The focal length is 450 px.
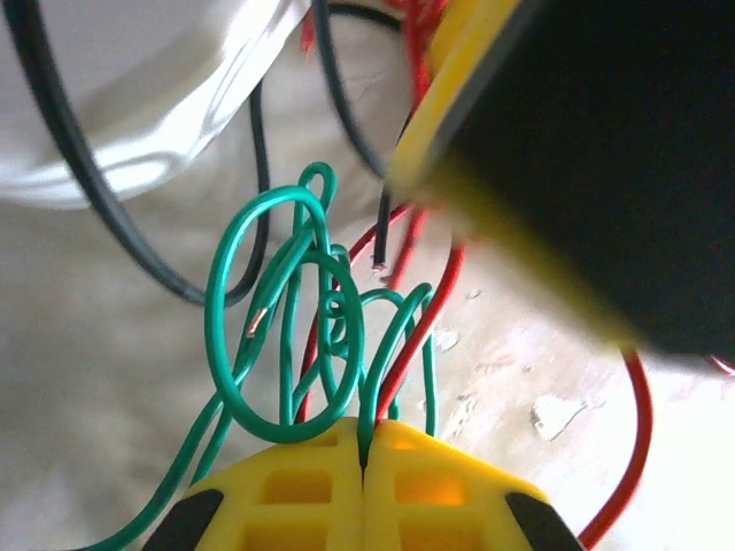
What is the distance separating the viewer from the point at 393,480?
6.8cm

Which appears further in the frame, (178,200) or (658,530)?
(658,530)

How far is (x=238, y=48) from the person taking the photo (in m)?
0.123

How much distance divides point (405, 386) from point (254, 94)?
92 millimetres

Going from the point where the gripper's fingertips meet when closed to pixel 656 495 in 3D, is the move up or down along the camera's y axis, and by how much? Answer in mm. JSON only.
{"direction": "down", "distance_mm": 35}

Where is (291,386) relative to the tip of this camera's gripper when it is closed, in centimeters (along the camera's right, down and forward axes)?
(-1.8, -0.8, 1.7)

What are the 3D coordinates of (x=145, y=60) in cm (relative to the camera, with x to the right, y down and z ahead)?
(-5.6, -5.7, 11.7)

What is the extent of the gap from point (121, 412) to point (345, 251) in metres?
0.069

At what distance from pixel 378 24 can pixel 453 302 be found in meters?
0.086

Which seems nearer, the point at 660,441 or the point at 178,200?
the point at 178,200

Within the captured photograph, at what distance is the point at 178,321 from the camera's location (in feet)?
0.381

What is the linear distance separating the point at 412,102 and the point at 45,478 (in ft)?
0.453

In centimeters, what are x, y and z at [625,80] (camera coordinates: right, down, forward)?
(1.7, -1.3, 2.8)

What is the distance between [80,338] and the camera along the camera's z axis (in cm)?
11.1

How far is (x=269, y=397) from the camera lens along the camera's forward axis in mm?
119

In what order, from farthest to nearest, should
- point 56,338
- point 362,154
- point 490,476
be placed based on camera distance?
point 362,154
point 56,338
point 490,476

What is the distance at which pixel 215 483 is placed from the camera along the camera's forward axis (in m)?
0.067

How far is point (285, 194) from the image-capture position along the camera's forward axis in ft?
0.275

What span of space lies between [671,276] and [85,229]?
0.122 m

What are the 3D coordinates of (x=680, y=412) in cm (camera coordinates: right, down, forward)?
(10.6, 4.4, 14.8)

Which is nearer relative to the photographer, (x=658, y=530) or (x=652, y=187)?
(x=652, y=187)

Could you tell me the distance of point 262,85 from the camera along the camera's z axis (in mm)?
126

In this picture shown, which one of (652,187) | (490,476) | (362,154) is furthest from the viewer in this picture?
(362,154)

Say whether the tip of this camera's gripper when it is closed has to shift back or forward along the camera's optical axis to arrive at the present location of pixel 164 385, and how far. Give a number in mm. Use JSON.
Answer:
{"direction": "forward", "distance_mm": 20}

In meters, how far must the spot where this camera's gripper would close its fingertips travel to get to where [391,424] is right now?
0.009

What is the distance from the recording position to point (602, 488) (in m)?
0.139

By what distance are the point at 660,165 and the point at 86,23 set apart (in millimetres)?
136
